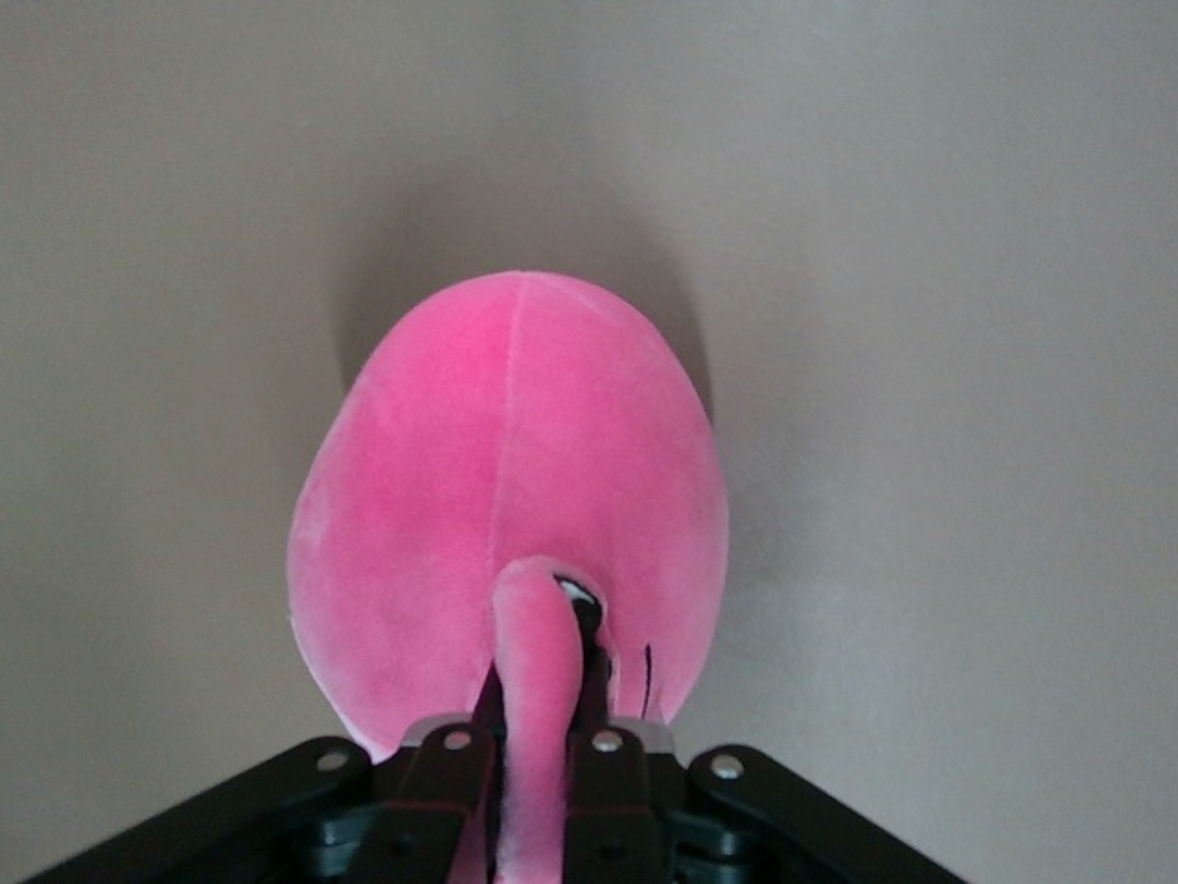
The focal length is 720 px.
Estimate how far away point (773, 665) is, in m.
0.321
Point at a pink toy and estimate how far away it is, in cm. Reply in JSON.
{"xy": [518, 442], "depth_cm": 18.9}
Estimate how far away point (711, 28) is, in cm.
23.1
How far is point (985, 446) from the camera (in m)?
0.265
